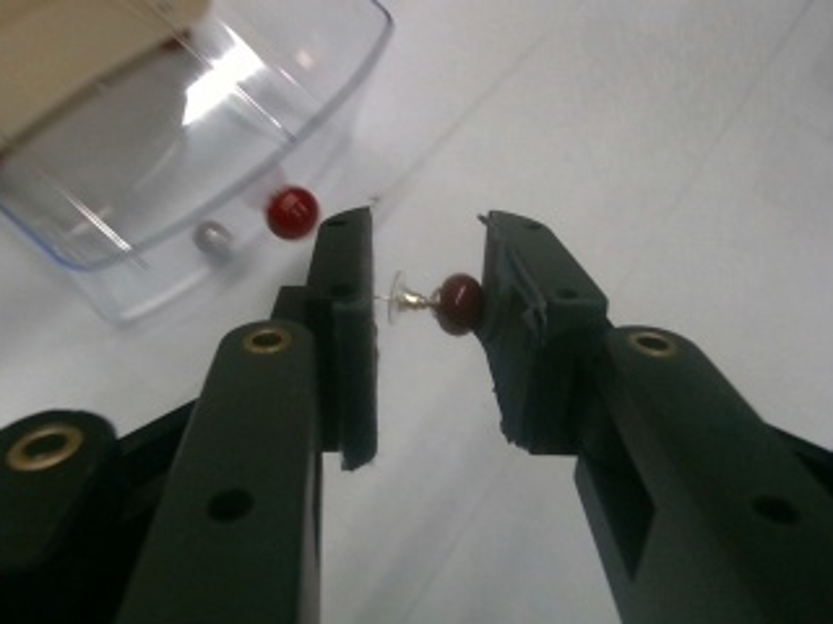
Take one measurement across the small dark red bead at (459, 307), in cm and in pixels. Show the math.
Actual size ≈ 1.2 cm
Edges: (459, 274), (459, 334)
Size in the image = 334 − 274 = 60 px
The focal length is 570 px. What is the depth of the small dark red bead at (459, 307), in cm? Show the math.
Distance = focal length × actual size / size in the image = 570 × 1.2 / 60 = 11.4 cm
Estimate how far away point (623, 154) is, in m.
0.235
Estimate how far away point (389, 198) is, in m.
0.215
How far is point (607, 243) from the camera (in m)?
0.215
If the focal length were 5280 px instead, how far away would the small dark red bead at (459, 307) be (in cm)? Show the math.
Distance = focal length × actual size / size in the image = 5280 × 1.2 / 60 = 105.6 cm
